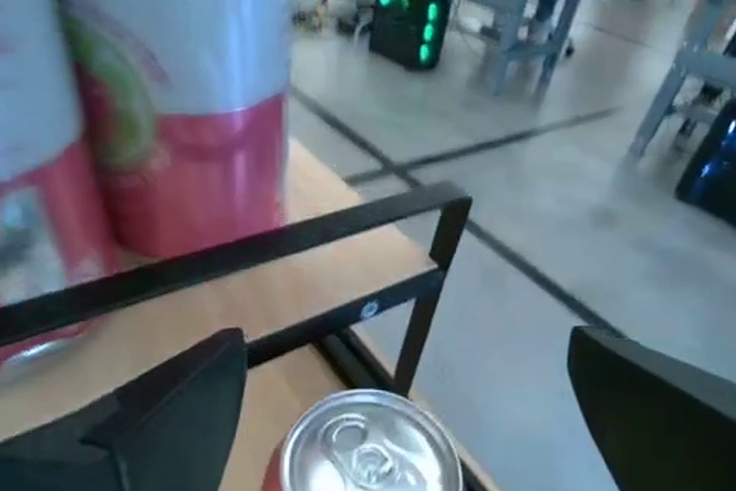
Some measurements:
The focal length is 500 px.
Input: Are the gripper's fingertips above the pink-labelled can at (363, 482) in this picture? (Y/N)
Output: Y.
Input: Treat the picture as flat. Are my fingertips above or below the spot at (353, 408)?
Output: Above.
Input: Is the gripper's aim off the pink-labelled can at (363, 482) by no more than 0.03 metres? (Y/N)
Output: N.
